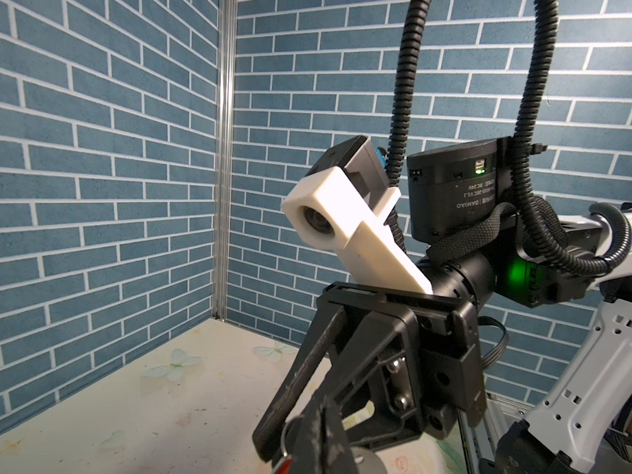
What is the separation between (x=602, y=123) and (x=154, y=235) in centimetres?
94.6

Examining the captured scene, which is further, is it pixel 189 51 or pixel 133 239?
pixel 189 51

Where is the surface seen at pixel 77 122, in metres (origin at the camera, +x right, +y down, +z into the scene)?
(-0.405, -0.181, 0.476)

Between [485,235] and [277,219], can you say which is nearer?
[485,235]

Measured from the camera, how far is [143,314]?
0.636m

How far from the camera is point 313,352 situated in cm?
13.3

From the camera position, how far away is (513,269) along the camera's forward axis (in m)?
0.194

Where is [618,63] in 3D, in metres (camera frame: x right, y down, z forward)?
(0.538, -0.285, 0.492)

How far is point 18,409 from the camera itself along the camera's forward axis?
0.436 metres

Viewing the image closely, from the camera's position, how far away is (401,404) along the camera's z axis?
0.123 m

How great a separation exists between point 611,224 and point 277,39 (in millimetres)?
754

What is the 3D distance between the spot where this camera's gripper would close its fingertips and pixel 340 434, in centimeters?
2.0

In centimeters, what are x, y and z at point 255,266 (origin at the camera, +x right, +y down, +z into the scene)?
(-18.8, 9.2, 82.5)

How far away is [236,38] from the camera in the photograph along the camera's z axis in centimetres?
75.5

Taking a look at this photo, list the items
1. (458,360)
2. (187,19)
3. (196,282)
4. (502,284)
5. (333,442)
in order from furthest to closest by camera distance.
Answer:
(196,282) → (187,19) → (502,284) → (458,360) → (333,442)

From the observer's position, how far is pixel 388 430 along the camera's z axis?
0.121m

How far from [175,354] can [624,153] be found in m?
1.014

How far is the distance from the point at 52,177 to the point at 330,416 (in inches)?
23.26

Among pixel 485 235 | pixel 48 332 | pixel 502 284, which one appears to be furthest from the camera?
pixel 48 332

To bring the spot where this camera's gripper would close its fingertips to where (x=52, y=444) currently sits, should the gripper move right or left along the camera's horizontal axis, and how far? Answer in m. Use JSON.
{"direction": "left", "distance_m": 0.412}

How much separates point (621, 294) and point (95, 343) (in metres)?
0.879

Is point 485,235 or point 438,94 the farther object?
point 438,94

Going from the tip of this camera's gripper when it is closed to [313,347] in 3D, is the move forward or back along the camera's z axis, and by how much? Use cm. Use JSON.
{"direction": "forward", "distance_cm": 4.5}

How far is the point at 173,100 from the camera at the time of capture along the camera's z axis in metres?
0.645

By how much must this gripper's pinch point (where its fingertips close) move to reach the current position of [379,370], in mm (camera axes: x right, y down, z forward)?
(30, 2, 33)

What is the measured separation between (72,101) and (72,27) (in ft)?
0.339

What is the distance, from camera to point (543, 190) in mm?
548
